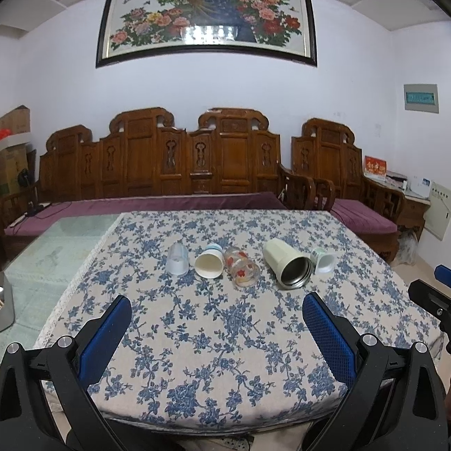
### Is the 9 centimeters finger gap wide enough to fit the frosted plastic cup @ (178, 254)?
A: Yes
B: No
A

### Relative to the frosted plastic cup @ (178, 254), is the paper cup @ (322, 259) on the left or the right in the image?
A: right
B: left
A

